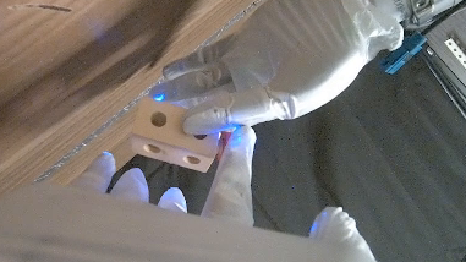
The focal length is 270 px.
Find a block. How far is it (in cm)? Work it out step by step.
Location: (170, 135)
Edge pixels: (169, 163), (184, 109)
Apparent size = sqrt((184 - 169)^2 + (163 - 109)^2) = 56 px
Real size ≈ 3.9 cm
Depth = focal length * real size / apparent size = 270 * 3.9 / 56 = 18.8 cm
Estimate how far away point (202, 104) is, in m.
0.183
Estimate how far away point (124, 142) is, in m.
0.464
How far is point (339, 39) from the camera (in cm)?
17.6
